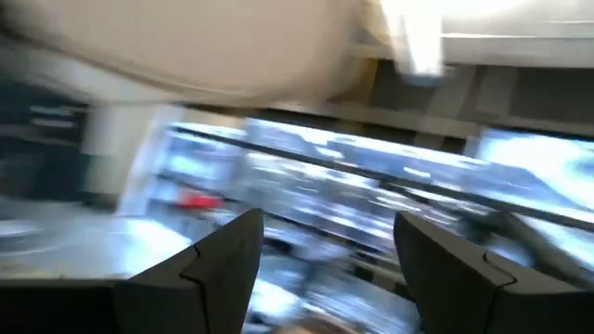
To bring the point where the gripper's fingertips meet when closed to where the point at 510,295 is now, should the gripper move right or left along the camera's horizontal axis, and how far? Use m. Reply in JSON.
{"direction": "right", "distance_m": 0.029}

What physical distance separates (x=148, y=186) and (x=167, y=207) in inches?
16.60

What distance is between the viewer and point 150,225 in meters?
3.66

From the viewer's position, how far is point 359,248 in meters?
2.65

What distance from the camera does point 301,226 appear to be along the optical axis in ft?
9.97

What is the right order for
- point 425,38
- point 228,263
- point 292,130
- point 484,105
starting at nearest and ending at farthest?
point 228,263
point 425,38
point 484,105
point 292,130

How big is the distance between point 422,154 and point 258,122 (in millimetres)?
1847

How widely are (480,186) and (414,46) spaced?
1436mm

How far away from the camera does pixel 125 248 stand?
3.08 meters

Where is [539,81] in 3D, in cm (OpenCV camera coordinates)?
(195.3, -72.4, 241.9)

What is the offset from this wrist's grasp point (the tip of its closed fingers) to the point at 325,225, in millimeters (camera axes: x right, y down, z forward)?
(240, 529, 2844)

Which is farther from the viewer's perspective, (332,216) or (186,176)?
(186,176)

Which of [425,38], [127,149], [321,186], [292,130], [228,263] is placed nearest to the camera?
[228,263]

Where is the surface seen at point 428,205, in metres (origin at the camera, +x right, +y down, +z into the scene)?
(1.134, 0.312, 2.642)

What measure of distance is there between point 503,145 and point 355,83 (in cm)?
146.5

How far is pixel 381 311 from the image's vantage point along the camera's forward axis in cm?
245.3

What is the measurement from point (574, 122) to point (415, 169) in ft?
3.96

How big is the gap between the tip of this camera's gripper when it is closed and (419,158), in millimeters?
2863

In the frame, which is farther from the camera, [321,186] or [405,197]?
[321,186]

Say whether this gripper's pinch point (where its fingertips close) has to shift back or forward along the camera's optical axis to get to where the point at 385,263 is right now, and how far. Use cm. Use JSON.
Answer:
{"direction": "forward", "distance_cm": 243.0}

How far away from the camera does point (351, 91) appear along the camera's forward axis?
3.13 m

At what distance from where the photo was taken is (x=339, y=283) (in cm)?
262.1

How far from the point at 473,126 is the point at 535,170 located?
0.57 m

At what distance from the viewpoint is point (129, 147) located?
3662mm

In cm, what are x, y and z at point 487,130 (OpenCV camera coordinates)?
(161.8, -34.3, 256.7)

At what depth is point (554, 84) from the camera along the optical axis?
2.37 m
